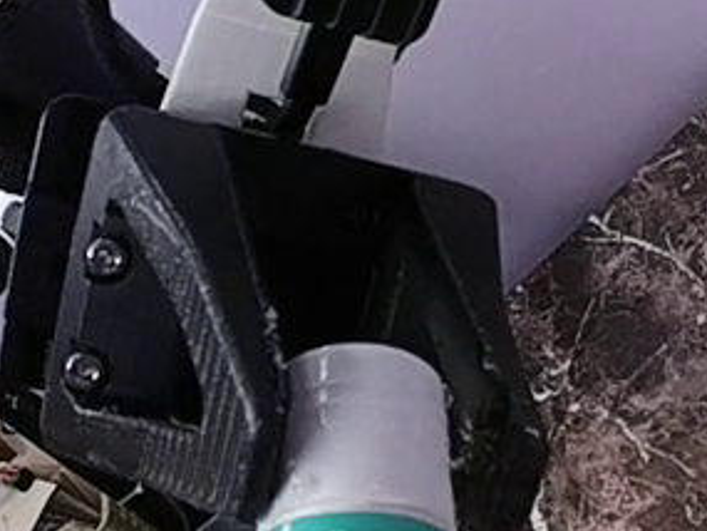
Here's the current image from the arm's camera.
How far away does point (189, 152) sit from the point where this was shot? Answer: Point (189, 152) sits about 13.9 cm away.
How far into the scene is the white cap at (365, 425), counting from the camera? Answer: Close to 9.7 cm.
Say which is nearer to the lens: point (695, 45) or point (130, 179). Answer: Point (130, 179), I think.
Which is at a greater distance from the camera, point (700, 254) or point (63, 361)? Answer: Farther: point (700, 254)
